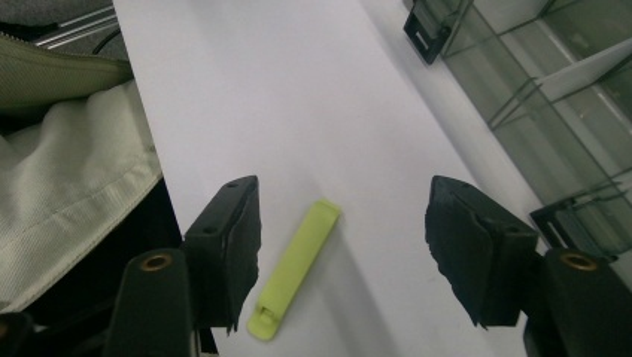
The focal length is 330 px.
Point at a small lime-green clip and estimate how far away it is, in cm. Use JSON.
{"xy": [294, 268], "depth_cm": 14.1}
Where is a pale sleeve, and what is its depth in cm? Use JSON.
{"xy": [66, 179], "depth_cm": 19.3}
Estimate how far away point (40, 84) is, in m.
0.252
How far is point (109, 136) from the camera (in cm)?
25.8
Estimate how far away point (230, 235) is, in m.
0.075
